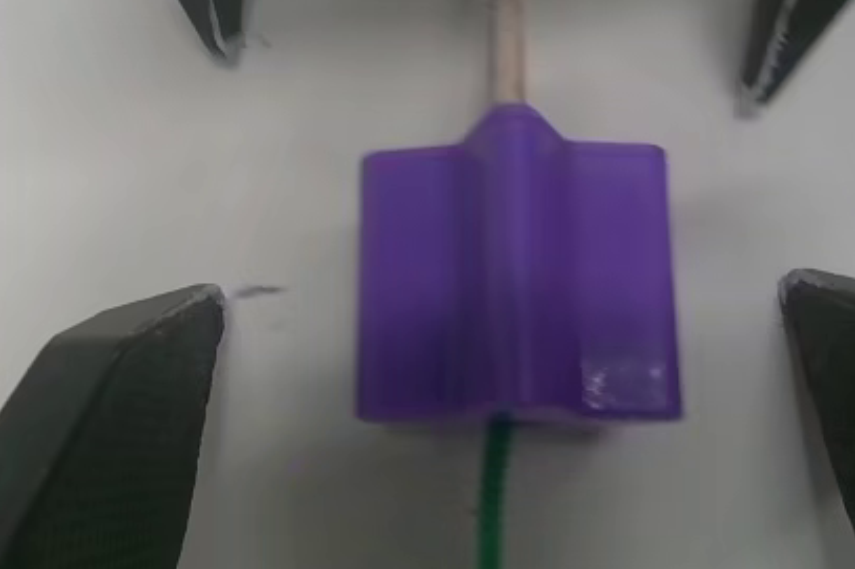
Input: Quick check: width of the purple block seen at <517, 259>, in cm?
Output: About 3.2cm.
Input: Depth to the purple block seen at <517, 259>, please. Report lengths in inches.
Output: About 3.1in.
